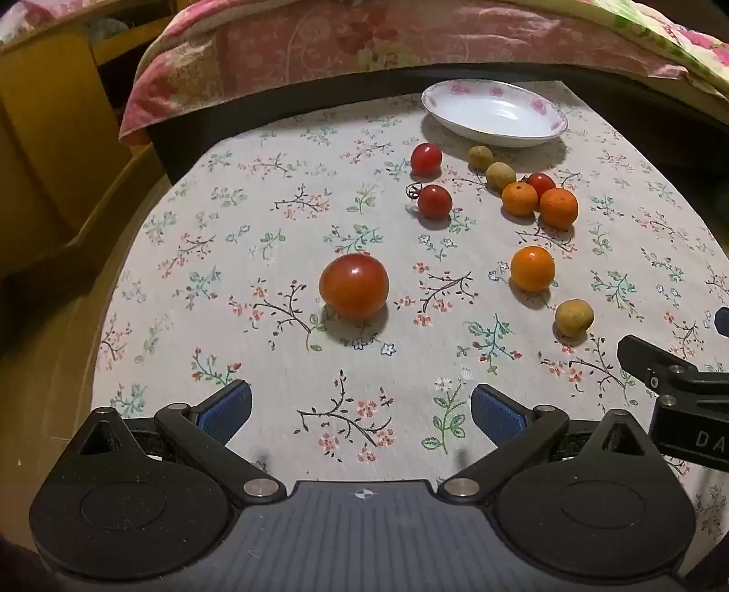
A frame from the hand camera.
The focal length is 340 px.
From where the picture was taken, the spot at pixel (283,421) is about 7.5 inches away.
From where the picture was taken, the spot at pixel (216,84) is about 14.2 inches away.
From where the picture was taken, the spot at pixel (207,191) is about 13.3 inches away.
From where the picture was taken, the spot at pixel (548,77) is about 14.9 inches away.
